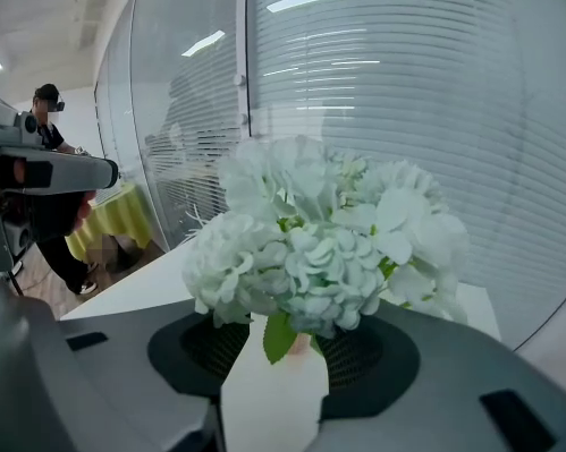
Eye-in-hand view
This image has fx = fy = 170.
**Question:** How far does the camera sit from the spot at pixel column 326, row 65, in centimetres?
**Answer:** 27.3

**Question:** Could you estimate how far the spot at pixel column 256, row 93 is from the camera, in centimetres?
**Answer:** 38.2

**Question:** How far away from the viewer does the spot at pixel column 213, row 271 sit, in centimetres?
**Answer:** 6.4

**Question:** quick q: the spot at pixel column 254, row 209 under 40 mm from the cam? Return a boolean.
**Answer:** False

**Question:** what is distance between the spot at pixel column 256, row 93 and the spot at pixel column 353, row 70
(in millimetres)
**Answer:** 256

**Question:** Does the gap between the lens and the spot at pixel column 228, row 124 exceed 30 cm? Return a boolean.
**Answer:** True

